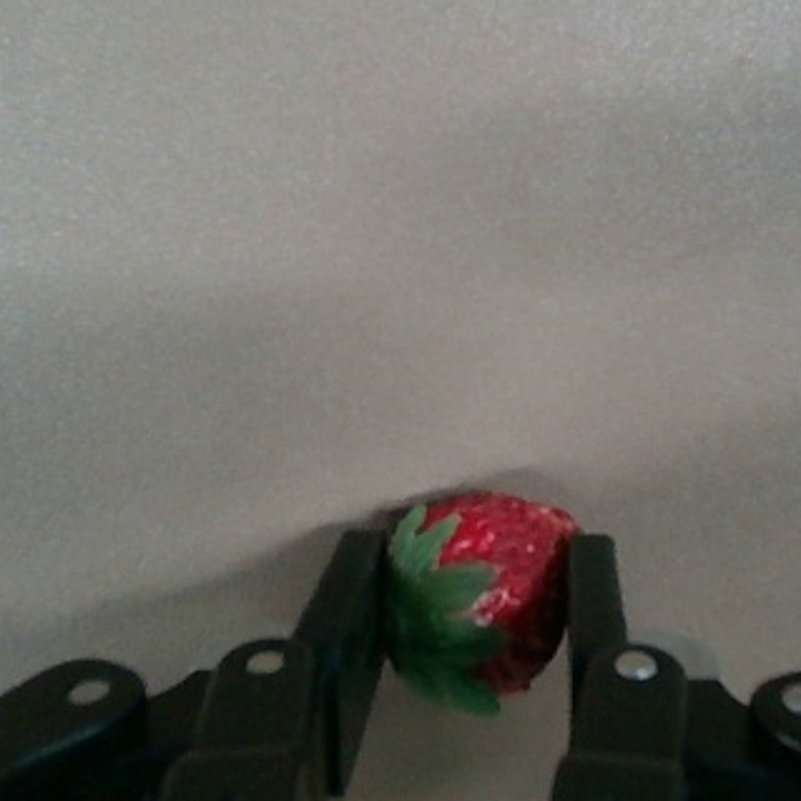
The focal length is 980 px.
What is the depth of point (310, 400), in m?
0.158
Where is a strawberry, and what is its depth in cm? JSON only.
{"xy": [480, 591], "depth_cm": 14.2}
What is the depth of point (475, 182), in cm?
15.9
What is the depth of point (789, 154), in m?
0.165
